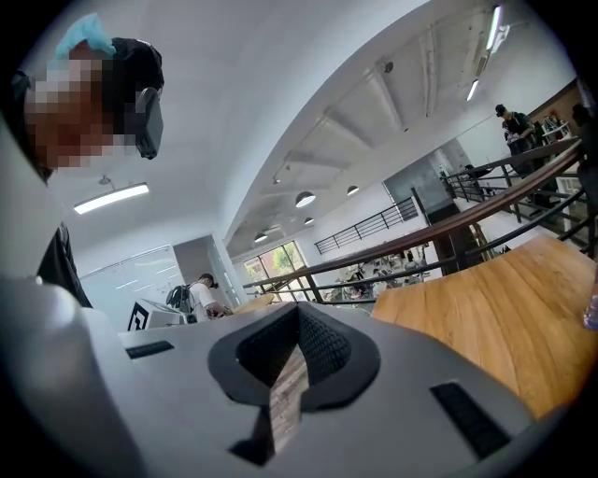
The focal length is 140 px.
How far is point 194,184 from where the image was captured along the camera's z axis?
268.5 cm

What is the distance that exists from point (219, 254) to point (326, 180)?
525.3cm

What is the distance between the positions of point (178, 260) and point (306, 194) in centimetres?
308.8

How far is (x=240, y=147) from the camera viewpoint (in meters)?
1.549

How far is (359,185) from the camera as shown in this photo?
5.818 metres

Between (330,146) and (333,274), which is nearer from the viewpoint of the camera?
(330,146)

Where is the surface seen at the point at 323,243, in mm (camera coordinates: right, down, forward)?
(1348, 494, 7833)

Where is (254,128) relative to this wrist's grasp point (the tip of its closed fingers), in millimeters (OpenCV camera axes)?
(-476, -1190, 1159)

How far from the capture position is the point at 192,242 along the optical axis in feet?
8.157

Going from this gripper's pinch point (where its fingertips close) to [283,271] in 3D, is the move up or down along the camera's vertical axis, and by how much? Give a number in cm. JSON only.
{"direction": "down", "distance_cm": 181.4}

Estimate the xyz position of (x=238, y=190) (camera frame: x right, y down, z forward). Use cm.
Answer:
(-83.2, -59.4, 179.4)

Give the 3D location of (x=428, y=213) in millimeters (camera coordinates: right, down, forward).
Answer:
(4975, -817, 4318)

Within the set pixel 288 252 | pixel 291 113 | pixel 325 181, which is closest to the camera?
pixel 291 113

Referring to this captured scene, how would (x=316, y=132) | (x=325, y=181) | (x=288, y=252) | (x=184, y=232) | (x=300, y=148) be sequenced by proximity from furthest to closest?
(x=288, y=252), (x=325, y=181), (x=300, y=148), (x=316, y=132), (x=184, y=232)

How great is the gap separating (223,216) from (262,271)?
442.8 cm

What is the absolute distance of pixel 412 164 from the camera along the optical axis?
4.307 m

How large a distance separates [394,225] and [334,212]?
2.998 metres

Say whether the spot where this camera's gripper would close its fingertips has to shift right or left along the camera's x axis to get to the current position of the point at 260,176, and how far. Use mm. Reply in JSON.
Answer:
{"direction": "left", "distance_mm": 427}

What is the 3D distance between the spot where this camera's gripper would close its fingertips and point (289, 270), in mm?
7304

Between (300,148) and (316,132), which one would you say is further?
(300,148)

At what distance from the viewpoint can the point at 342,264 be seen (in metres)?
1.081

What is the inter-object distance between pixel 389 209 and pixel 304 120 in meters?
5.740

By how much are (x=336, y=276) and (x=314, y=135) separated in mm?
6911

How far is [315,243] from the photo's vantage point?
8.252 metres

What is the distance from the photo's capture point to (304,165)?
424.4 centimetres

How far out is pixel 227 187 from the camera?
2.115 metres

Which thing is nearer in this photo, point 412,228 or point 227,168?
point 227,168
